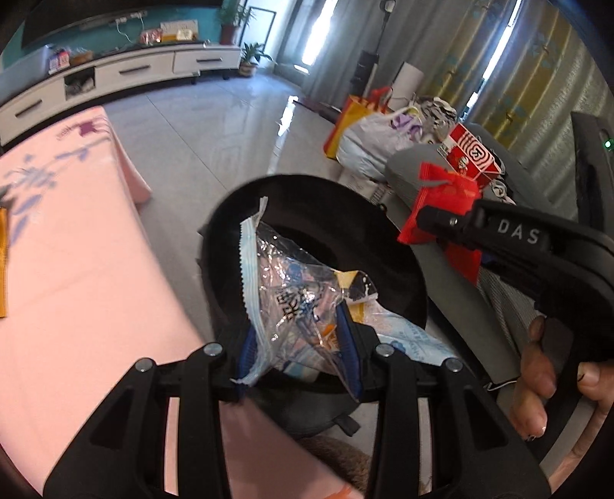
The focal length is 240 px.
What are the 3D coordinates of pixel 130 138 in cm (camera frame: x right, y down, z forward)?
(-82.6, -53.6, 85.6)

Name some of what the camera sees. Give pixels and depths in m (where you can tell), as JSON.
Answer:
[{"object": "clear wrapper", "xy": [283, 283]}, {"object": "big table", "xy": [77, 237]}, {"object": "round black bin", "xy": [307, 215], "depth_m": 0.288}]

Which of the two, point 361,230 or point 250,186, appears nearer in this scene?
point 250,186

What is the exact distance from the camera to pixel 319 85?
1742 mm

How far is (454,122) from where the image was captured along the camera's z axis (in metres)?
0.88

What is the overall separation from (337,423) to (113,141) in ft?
1.68

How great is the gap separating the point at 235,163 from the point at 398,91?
1187mm

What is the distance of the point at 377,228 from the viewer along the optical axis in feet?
0.89

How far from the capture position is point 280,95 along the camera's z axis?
5.566ft

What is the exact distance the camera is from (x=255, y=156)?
1013mm

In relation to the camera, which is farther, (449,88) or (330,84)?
(330,84)

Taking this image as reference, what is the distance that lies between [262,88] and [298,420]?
2.22 m

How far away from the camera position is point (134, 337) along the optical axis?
12.3cm

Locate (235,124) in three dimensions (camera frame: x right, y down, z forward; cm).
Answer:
(-34.8, -68.5, 115.9)

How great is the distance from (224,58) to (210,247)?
209.3 centimetres

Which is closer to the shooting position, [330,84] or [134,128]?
[134,128]

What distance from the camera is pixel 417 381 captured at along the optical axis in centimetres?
6.3

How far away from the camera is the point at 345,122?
1.02 m
